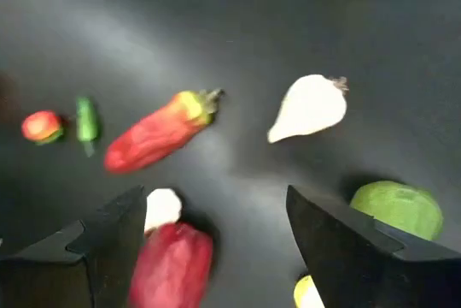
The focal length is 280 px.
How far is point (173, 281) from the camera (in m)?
0.22
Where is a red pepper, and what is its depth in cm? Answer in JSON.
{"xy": [166, 129], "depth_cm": 24.6}
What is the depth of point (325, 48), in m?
0.23
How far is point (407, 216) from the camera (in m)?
0.18
